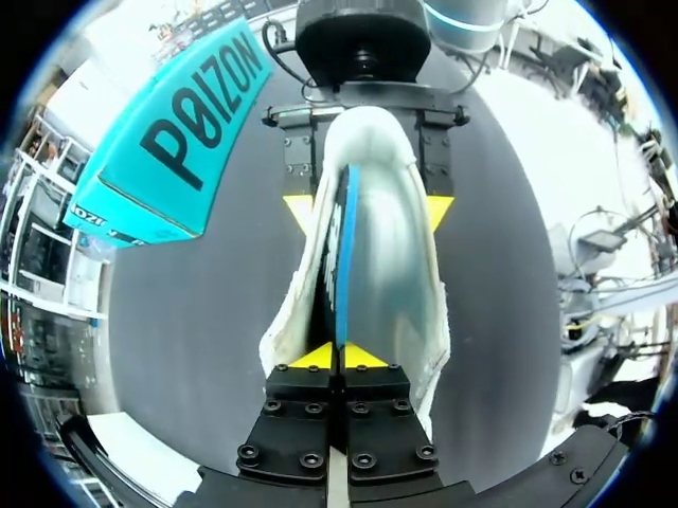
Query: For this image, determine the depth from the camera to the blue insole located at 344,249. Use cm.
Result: About 11.4 cm
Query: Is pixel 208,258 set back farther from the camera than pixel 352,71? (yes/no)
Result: Yes
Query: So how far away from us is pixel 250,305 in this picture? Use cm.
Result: About 20.1 cm
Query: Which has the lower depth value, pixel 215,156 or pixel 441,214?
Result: Pixel 441,214
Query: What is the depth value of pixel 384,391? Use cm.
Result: About 7.5 cm
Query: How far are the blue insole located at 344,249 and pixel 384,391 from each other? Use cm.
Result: About 7.0 cm
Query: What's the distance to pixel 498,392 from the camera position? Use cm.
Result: About 13.9 cm
